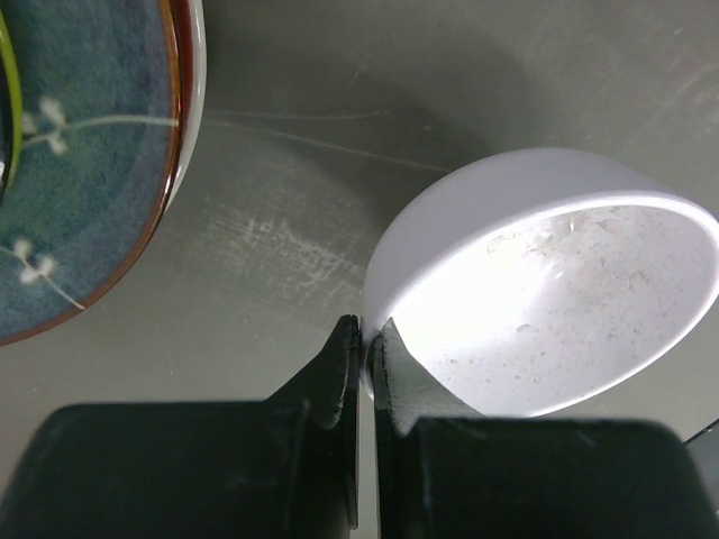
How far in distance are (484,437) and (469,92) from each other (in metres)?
0.15

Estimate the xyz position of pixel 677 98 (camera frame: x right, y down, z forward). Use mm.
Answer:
(126, -69, 175)

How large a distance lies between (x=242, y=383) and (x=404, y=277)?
158 millimetres

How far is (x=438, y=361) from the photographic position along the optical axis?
0.583ft

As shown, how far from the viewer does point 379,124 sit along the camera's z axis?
0.17 meters

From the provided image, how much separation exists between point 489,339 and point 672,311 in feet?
0.21

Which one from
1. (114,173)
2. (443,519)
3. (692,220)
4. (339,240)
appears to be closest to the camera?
(443,519)

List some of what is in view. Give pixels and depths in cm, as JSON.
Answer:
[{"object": "dark teal plate", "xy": [79, 157], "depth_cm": 13.1}, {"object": "small white bowl", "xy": [551, 281], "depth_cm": 17.2}]

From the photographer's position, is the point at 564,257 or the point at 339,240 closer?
the point at 564,257

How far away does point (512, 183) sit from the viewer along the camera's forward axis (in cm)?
10.9

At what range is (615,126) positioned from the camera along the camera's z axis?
179 millimetres

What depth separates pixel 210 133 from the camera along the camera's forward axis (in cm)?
15.9

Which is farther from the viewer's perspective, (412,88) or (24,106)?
(412,88)

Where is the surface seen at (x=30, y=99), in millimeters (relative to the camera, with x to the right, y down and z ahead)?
(-95, -49, 123)

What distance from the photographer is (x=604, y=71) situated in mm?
165

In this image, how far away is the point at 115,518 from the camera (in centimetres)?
3.0

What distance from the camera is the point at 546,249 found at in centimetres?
16.7

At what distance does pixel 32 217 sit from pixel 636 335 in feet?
0.69
